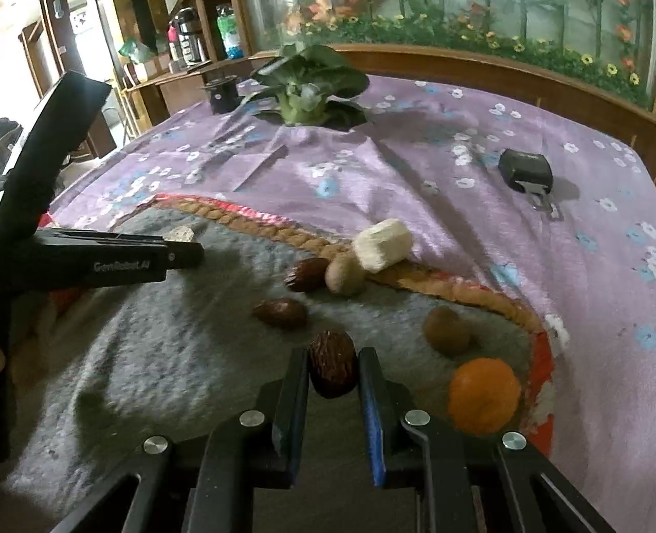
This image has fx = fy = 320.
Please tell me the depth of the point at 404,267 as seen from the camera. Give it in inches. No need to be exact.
8
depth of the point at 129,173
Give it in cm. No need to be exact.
40
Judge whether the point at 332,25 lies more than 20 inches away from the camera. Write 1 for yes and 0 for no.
1
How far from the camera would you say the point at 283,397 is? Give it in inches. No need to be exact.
3
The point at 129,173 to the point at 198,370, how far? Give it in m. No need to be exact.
0.39
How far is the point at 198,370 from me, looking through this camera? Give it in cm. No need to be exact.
17
